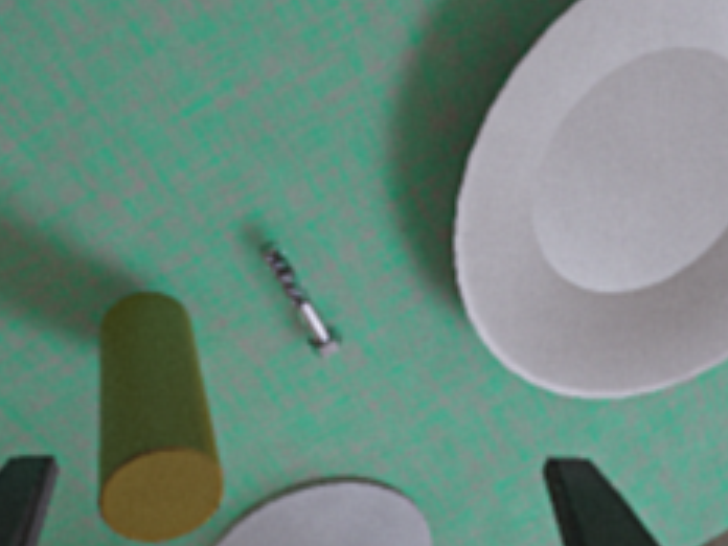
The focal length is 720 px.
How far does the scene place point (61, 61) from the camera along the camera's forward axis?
0.17 meters

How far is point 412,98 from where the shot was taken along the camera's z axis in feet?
0.66

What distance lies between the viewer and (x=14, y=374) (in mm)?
202

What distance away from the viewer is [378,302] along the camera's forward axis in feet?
0.76

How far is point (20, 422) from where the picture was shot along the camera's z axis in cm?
21.0

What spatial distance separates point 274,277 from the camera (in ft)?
0.70

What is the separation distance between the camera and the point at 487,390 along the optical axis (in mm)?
264

